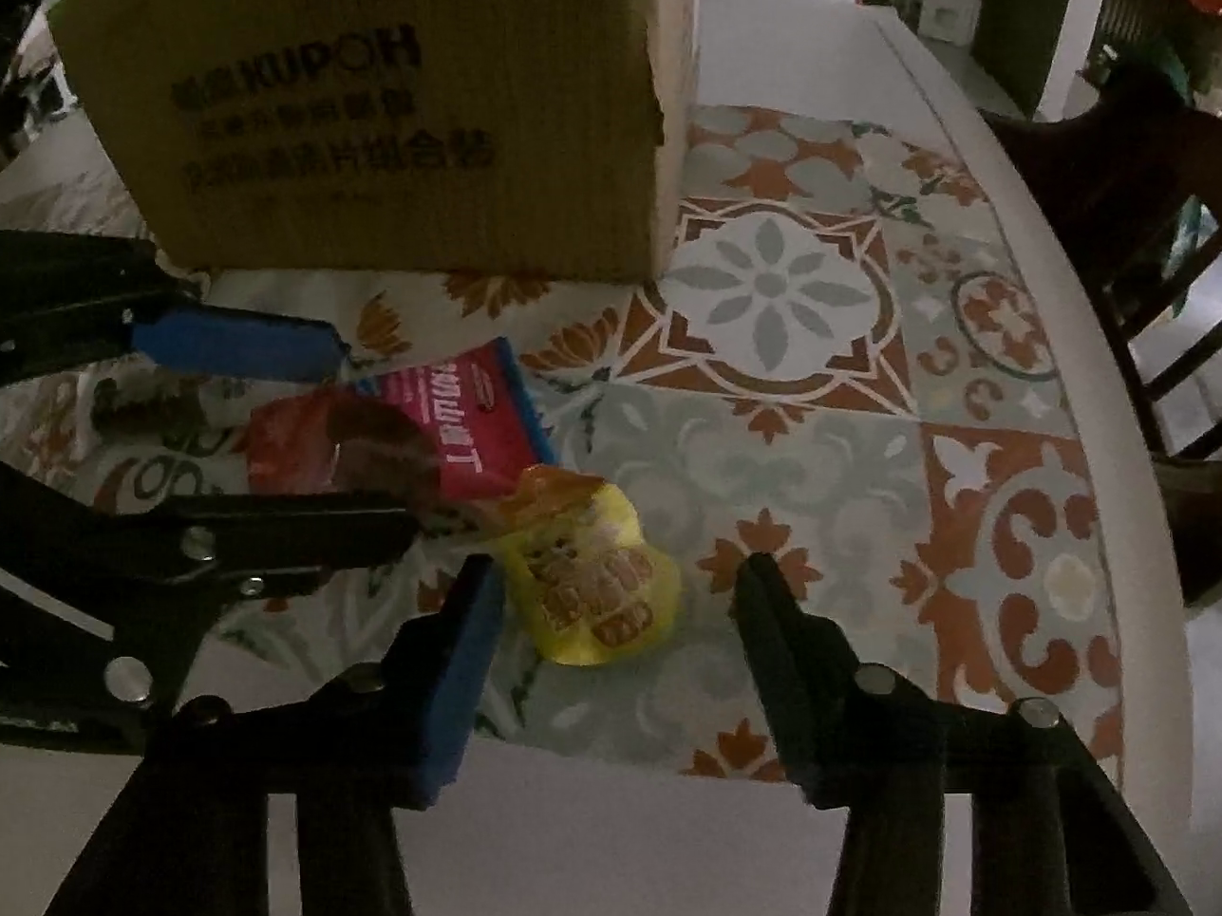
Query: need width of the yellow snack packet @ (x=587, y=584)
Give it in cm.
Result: 3.1 cm
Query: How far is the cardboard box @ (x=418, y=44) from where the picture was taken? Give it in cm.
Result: 12.1 cm
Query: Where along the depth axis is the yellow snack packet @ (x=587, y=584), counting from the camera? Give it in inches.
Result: 4.5 in
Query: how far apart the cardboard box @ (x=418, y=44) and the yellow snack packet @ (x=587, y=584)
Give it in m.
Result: 0.135 m
